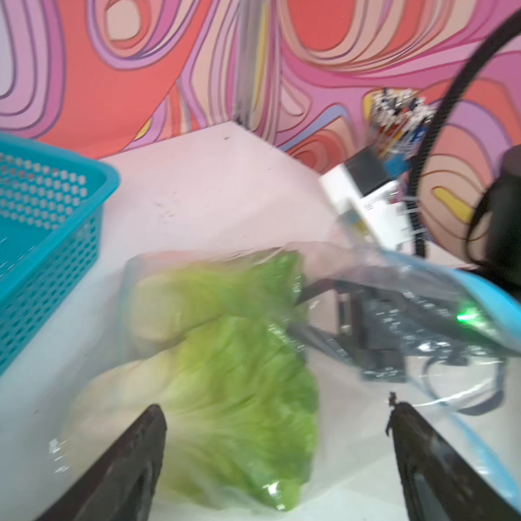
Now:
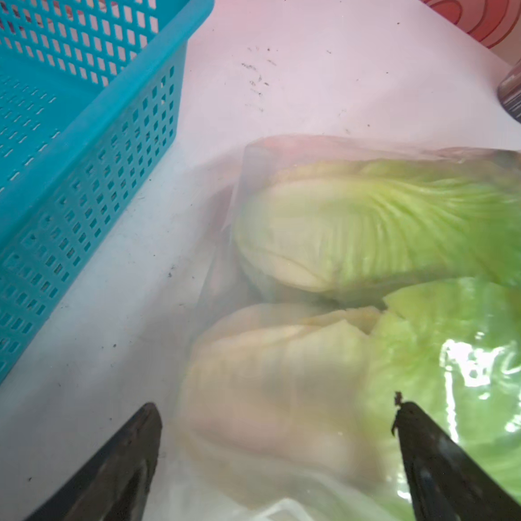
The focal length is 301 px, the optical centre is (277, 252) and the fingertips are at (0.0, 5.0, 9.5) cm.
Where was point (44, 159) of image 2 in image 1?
out of view
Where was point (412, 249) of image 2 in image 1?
[207, 307]
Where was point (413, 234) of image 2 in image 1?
[208, 298]
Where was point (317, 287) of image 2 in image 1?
[163, 338]
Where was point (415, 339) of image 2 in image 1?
[197, 353]
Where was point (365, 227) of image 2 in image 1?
[184, 299]
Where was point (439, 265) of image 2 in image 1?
[219, 313]
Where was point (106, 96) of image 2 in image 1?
[47, 239]
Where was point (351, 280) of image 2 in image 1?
[178, 330]
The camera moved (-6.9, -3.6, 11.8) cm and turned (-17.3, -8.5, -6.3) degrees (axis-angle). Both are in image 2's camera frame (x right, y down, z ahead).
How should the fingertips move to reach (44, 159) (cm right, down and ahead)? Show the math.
Same point in image 1: out of view, so can't triangulate
Depth ~ 11.8 cm
Right of the camera ~ -9.1 cm
Down from the camera ~ -3.4 cm
From the fingertips = (right, down, depth) - fingertips = (-9.1, -3.4, 11.8) - (0.0, 5.0, 9.5) = (-9.1, -8.4, 2.3) cm
Would the fingertips close on that exact spot? no
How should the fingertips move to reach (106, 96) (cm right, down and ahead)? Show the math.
Same point in image 1: (47, 239)
Lens distortion: small, but non-square pixels can throw off triangulation
Depth ~ 13.7 cm
Right of the camera ~ -7.8 cm
Down from the camera ~ -6.7 cm
From the fingertips = (right, down, depth) - fingertips = (-7.8, -6.7, 13.7) - (0.0, 5.0, 9.5) = (-7.8, -11.7, 4.2) cm
Would the fingertips close on that exact spot? no
